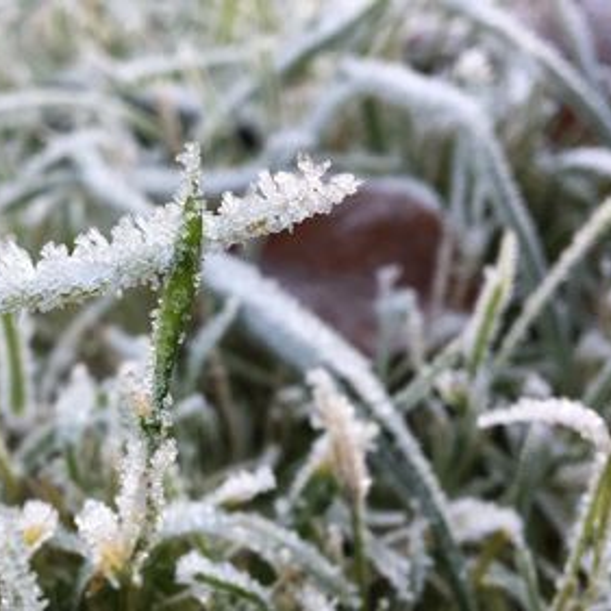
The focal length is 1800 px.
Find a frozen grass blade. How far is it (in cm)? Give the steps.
Location: (357, 372)
Edge pixels: (222, 255), (470, 607)
Span in pixels = sqrt((470 - 222)^2 + (607 - 255)^2) = 431 px
True span: about 5.0 cm
Depth = focal length * true span / span in pixels = 1800 * 5.0 / 431 = 20.9 cm
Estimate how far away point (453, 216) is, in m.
0.254
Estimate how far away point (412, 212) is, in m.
0.258
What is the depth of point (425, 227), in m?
0.258
